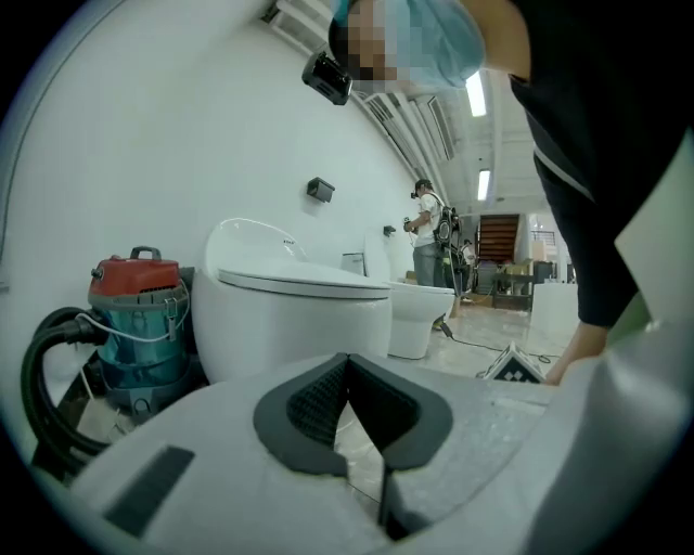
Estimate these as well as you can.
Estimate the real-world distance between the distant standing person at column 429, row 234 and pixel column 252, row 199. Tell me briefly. It's about 1.50 m.
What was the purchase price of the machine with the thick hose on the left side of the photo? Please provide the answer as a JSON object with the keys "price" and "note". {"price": null, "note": "The purchase price cannot be determined from the photo."}
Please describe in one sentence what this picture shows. The picture shows a fisheye view past a dark-jawed gripper of a bright room with white walls, glossy white fixtures along one wall, someone leaning in close by, and further activity in the background.
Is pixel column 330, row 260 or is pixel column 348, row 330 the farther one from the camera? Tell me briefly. The farther one is pixel column 330, row 260.
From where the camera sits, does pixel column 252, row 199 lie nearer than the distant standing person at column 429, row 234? Yes
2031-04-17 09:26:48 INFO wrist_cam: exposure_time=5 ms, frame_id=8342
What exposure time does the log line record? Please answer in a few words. 5 ms
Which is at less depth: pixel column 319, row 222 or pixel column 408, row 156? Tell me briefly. Closer: pixel column 319, row 222
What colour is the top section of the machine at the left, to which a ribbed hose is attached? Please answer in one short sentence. The top section is red.
